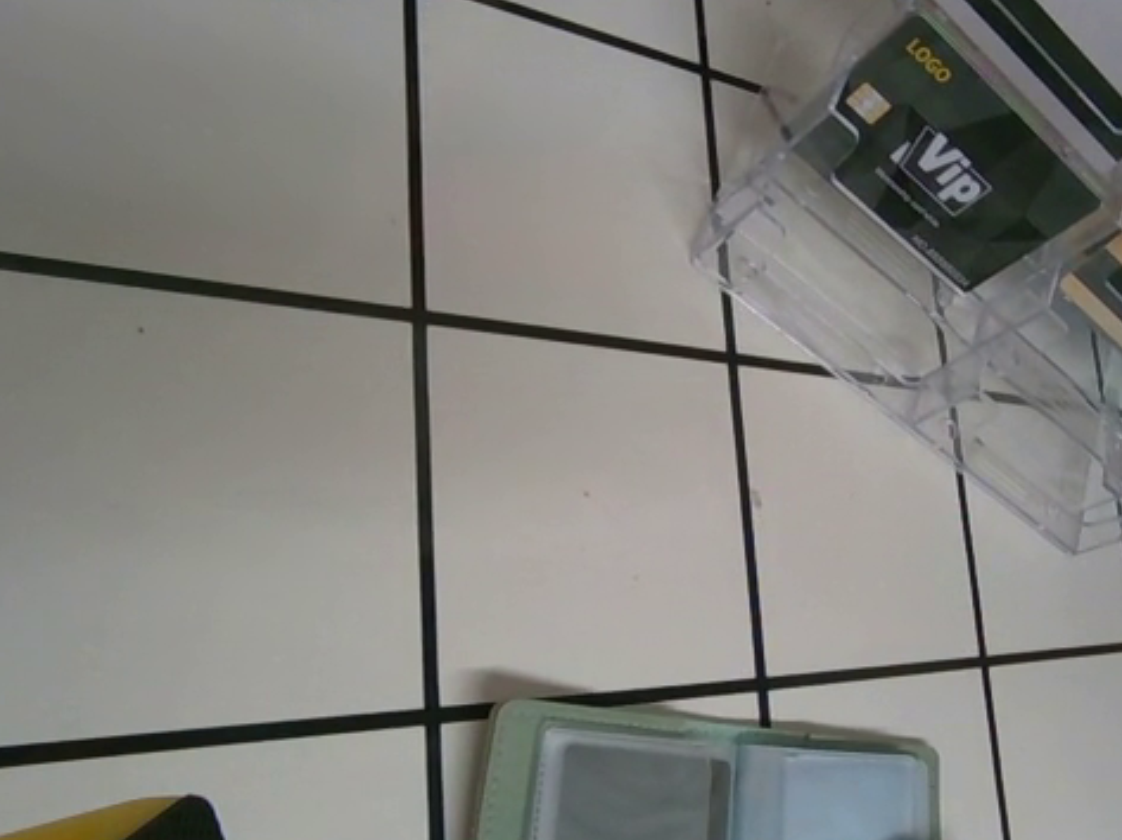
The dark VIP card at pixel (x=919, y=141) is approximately 5.0 cm in width.
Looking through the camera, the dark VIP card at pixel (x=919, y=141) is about 27.8 cm away.
